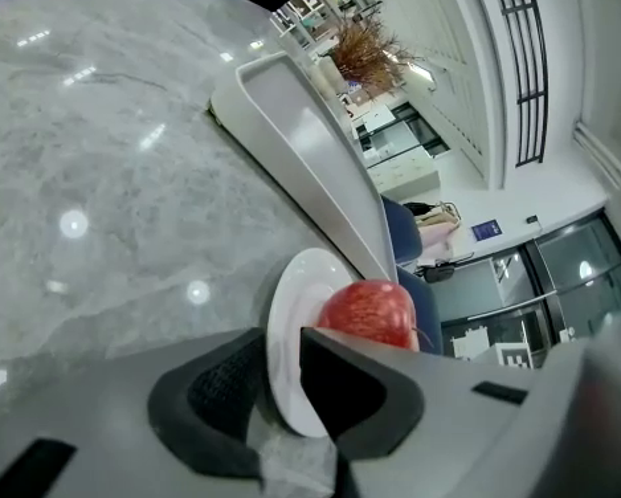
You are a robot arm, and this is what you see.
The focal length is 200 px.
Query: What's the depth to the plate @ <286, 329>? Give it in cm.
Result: It's roughly 12.6 cm from the lens.
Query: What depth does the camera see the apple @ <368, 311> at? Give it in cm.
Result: 12.7 cm from the camera.
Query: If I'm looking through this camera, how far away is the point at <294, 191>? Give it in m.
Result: It's 0.172 m away.
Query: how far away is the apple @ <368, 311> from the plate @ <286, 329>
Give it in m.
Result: It comes to 0.054 m.
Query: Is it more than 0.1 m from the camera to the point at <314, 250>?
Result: Yes
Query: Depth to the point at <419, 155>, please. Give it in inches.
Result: The camera is 141.3 in from the point at <419, 155>.
